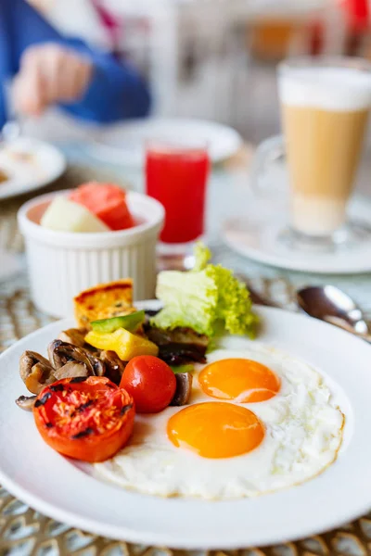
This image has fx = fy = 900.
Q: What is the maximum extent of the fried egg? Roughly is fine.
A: 136 millimetres
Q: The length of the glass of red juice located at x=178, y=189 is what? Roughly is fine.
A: 95 millimetres
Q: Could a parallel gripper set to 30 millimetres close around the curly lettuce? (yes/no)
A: No
